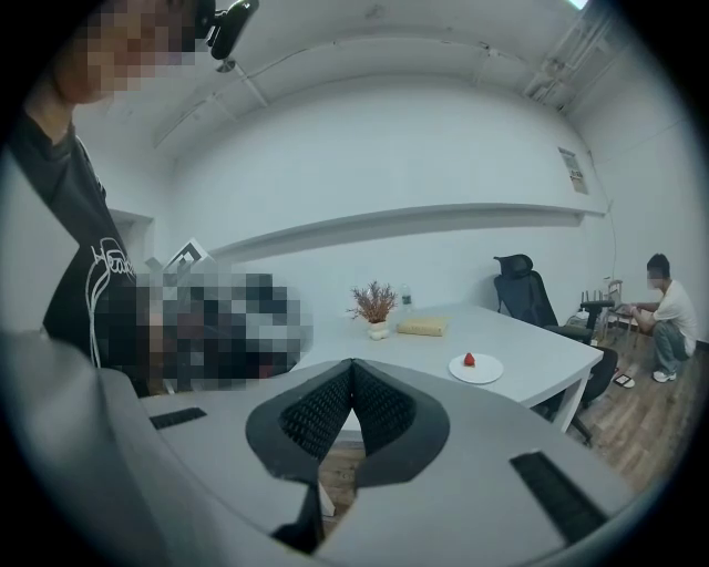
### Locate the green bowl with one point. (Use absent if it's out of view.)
absent

### Do you have the strawberry in sight?
Yes.

### Need to know if the surface at (x=444, y=282) is further from the camera than the surface at (x=453, y=197).
Yes.

